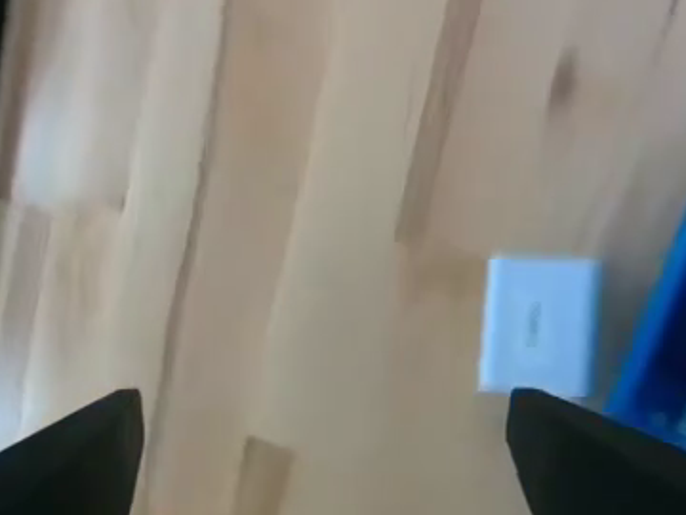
Please say if the small white box seen at <542, 327> is on the left or right of the tool.
right
In this picture, how far from the camera is the small white box seen at <542, 327>, in millimetres? Number only.
207
